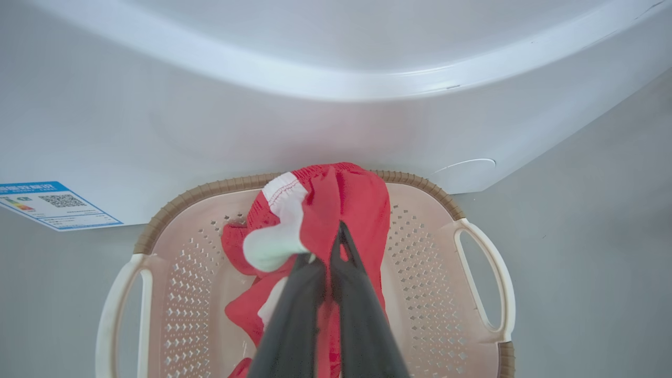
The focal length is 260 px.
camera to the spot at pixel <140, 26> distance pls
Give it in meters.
0.126 m

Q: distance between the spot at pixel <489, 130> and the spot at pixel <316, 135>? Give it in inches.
7.7 in

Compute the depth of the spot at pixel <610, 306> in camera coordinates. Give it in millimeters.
374 mm

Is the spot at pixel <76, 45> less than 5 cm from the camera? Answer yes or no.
No

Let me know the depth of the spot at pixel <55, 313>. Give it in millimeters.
250 mm

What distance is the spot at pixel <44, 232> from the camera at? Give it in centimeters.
28.2 cm

